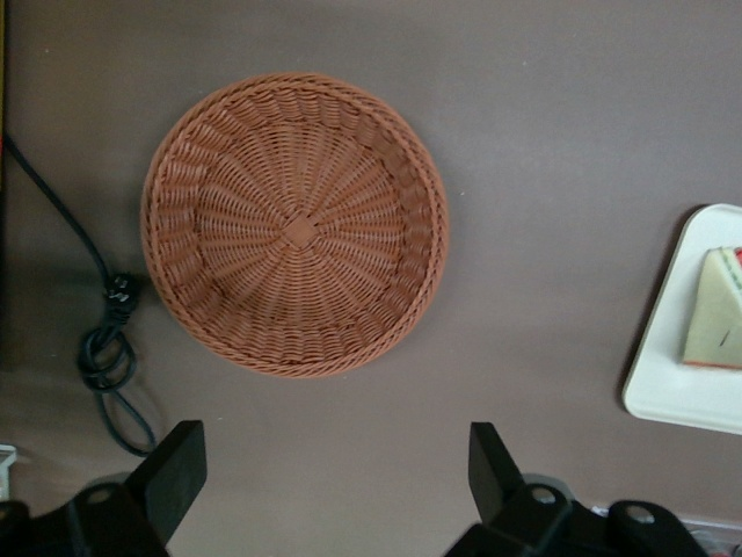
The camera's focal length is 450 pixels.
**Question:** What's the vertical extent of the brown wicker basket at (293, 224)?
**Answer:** It stands 6.0 cm high.

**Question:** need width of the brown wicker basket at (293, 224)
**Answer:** Just about 29.0 cm.

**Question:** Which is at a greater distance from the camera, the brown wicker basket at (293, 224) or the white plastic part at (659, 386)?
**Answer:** That's the white plastic part.

